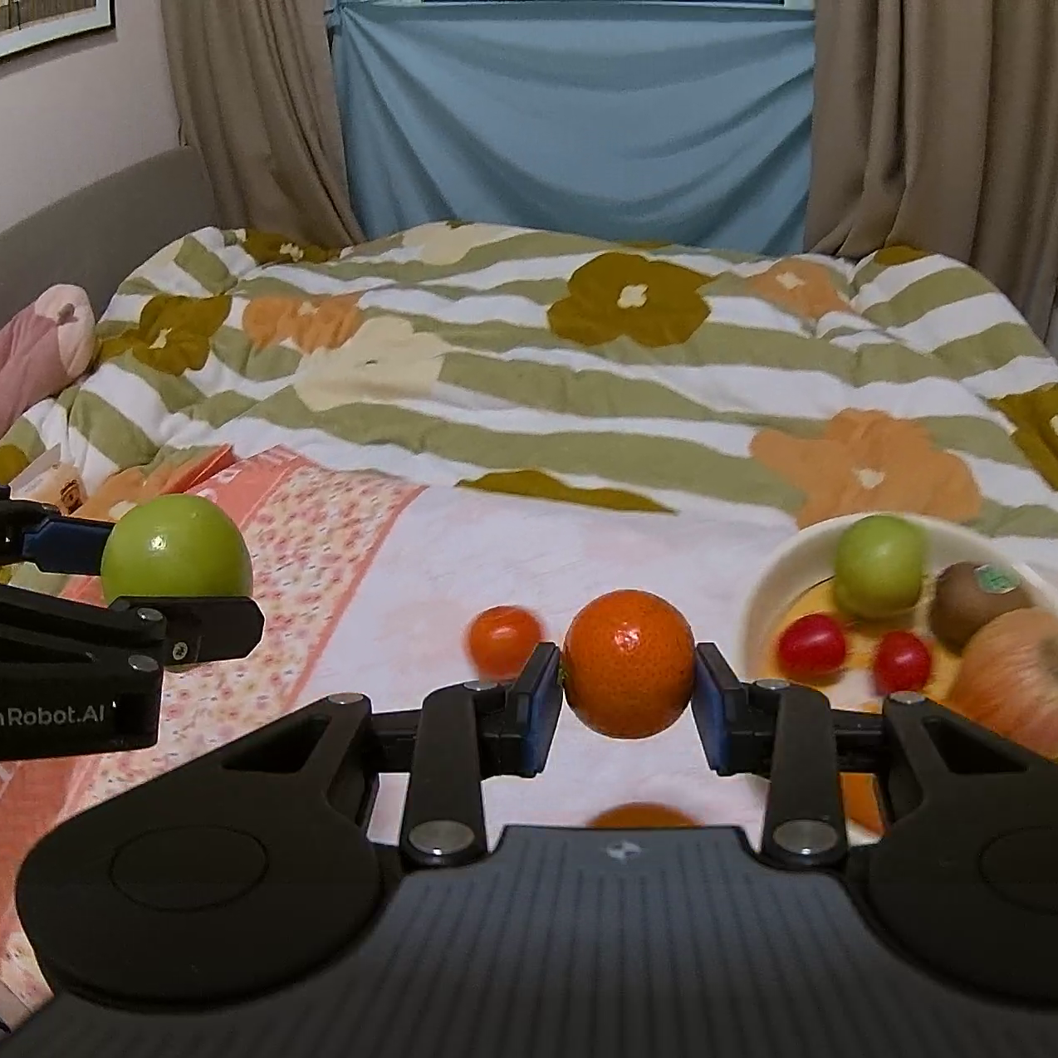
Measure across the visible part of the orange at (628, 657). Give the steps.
Actual span ≈ 3.4 cm
Endpoints: (628, 590), (628, 738)
Span in pixels = 738 - 590 = 148 px
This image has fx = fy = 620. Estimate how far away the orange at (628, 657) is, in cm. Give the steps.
Depth = focal length · actual span / span in pixels = 620 · 3.4 / 148 = 14.2 cm
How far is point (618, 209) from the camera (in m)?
1.363
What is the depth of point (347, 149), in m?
1.293
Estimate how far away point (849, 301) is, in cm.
106.6
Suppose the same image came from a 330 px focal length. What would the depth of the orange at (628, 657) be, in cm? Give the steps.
Depth = focal length · actual span / span in pixels = 330 · 3.4 / 148 = 7.6 cm
